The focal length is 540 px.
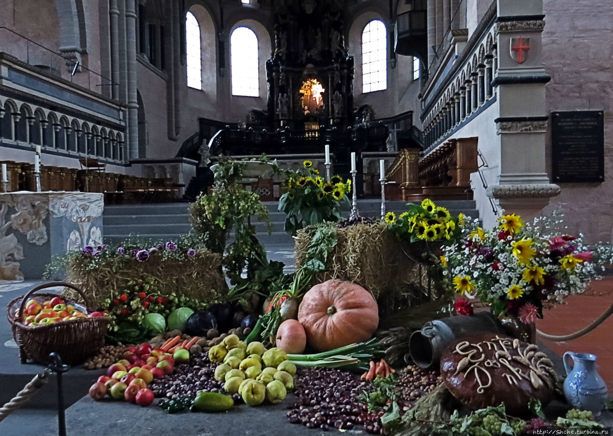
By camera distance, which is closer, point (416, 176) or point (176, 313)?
point (176, 313)

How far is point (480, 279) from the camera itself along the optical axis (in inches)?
116

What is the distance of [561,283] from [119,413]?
236cm

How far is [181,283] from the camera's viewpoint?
4.50 m

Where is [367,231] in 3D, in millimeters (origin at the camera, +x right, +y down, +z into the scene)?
(431, 94, 3848)

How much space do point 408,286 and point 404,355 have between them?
89 centimetres

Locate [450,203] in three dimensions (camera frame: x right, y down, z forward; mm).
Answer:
(2441, -247, 9141)

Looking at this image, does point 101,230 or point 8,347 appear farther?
point 101,230

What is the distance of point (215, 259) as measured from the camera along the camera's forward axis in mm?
4656

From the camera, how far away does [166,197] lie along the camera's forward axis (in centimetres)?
1680

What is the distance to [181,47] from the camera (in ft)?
83.4

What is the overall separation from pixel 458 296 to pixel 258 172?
2186mm

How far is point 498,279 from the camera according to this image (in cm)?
289

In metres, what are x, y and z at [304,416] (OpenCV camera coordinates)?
(-0.01, 0.97, 2.64)

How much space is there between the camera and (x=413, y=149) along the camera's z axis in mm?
11422

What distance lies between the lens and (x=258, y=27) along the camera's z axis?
29.6 meters

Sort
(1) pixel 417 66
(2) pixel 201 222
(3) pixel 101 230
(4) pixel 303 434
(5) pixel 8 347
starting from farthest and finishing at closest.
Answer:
(1) pixel 417 66 > (3) pixel 101 230 > (2) pixel 201 222 > (5) pixel 8 347 > (4) pixel 303 434

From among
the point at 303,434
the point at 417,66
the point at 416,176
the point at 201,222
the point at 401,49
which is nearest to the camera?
the point at 303,434

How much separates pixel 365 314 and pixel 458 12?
45.4 ft

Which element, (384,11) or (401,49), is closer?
(401,49)

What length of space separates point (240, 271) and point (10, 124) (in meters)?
10.5

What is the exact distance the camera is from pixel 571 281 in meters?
2.72

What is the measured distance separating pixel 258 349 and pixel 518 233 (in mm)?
1700
